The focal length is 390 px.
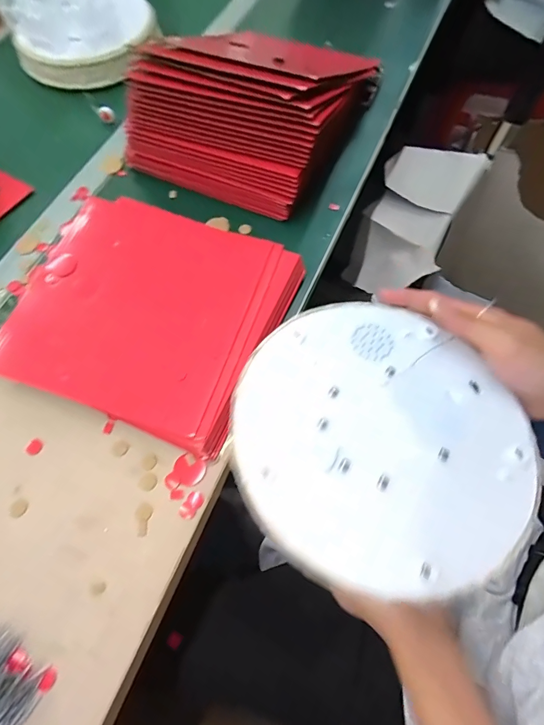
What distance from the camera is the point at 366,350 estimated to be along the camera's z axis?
31.5 centimetres

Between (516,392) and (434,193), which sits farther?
(434,193)

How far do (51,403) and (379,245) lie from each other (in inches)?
19.72

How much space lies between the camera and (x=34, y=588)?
0.310m

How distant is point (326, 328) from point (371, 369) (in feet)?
0.161

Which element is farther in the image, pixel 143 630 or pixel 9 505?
pixel 9 505

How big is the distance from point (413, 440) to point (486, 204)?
584 mm

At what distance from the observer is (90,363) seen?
1.211 ft

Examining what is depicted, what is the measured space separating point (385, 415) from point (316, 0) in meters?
0.925

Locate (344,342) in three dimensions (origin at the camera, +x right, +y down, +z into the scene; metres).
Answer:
(0.058, -0.016, 0.315)

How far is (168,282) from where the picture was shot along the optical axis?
0.411 meters

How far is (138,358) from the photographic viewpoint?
1.224ft

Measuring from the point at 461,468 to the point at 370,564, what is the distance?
0.092 metres

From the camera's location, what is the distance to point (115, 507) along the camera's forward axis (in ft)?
1.115

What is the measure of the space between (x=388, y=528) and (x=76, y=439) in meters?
0.282

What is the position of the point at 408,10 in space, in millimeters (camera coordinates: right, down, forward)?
(273, -704, 789)

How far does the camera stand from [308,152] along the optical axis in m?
0.410

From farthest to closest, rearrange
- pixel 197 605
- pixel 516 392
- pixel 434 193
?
pixel 434 193
pixel 197 605
pixel 516 392

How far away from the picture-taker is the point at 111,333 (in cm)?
38.6

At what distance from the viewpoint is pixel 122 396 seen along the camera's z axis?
356mm

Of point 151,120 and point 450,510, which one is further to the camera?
point 151,120

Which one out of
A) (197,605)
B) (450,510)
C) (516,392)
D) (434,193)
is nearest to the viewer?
(450,510)

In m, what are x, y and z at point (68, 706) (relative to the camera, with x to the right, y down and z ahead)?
(-0.144, 0.244, 0.280)
